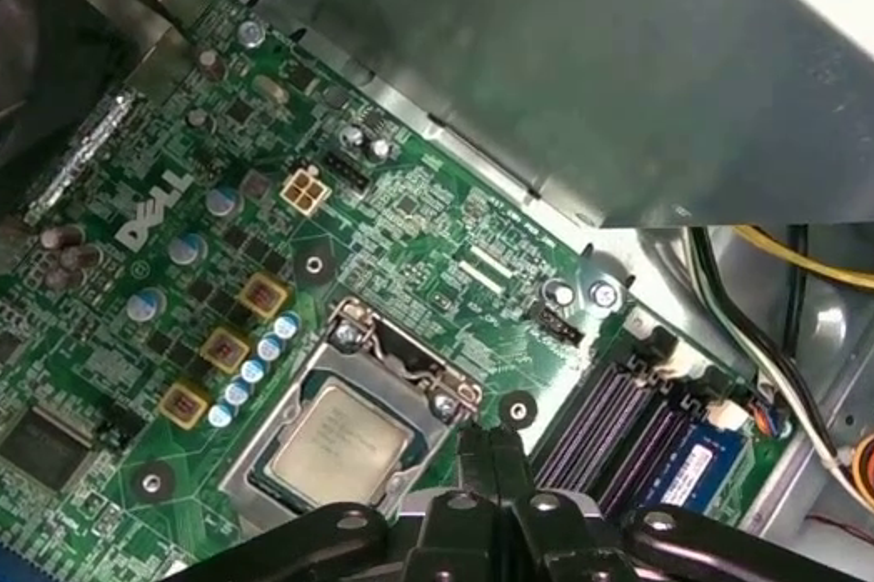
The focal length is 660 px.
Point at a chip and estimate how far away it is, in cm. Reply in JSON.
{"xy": [42, 446], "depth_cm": 17.9}
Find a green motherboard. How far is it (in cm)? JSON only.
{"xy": [254, 195], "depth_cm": 19.0}
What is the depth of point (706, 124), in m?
0.100
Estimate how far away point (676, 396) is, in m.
0.196
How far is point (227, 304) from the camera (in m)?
0.190
